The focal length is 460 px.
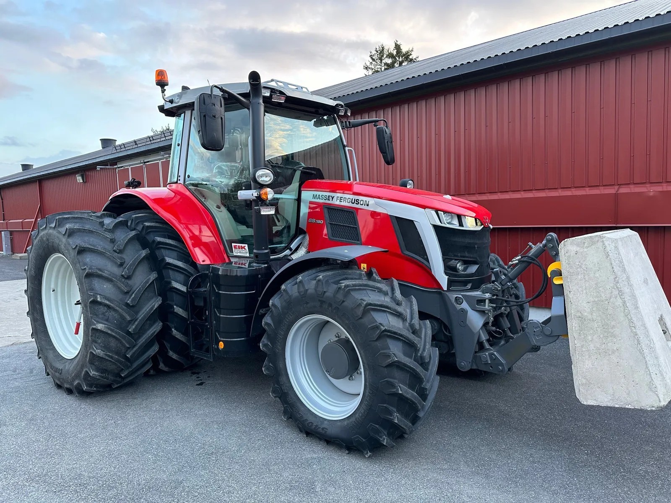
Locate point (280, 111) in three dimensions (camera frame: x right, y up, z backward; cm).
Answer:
(-43, 109, -359)

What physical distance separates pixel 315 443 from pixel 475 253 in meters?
1.62

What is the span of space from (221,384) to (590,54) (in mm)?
5491

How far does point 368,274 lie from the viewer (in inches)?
111

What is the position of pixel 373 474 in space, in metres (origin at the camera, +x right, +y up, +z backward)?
(0.21, -1.22, -2.52)

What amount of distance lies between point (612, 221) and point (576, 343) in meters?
3.74

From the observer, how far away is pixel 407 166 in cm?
724

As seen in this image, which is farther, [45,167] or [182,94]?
[45,167]

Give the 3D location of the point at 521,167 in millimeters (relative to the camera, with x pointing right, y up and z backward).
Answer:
(2453, 1109, -6082)

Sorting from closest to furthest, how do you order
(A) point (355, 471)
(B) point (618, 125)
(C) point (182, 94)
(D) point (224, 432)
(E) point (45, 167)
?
1. (A) point (355, 471)
2. (D) point (224, 432)
3. (C) point (182, 94)
4. (B) point (618, 125)
5. (E) point (45, 167)

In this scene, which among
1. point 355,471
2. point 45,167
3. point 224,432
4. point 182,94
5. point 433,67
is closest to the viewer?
point 355,471

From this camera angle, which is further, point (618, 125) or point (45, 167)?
point (45, 167)

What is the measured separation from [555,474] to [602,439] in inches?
23.7

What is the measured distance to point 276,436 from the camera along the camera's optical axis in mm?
2957

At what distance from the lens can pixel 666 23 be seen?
4781 mm

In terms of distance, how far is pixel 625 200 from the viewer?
5.28m

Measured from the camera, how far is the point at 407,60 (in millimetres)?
32031

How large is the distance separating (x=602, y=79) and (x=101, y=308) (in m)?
5.81

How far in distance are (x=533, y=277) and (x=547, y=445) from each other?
3.70m

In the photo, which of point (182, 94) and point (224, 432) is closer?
point (224, 432)

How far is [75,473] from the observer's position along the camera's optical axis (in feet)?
8.44

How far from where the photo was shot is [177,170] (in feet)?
12.8

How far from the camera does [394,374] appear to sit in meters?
2.47
